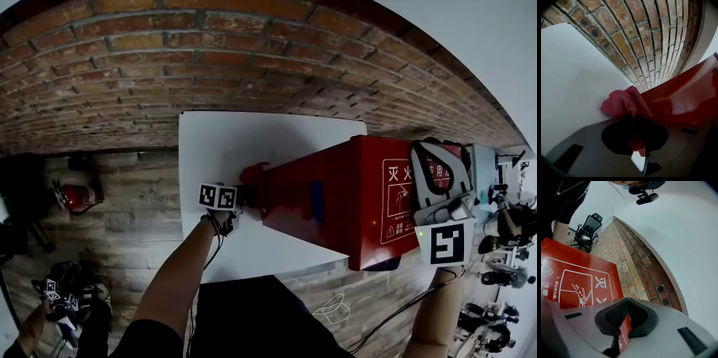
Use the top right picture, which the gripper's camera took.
Report the depth value at the surface at (596,106). [cm] Answer: 10.1cm.
How distant is the surface at (596,106) from the surface at (665,104)? [cm] Answer: 16.9cm.
Now determine: the surface at (630,95) or the surface at (637,55), which is farther from the camera? Answer: The surface at (637,55).
